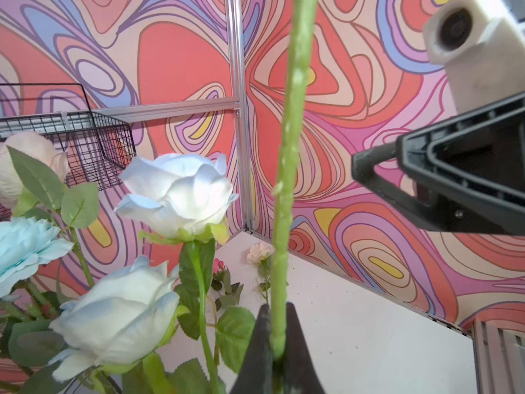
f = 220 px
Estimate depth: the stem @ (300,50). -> Around 0.046 m.
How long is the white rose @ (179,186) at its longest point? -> Around 0.068 m.
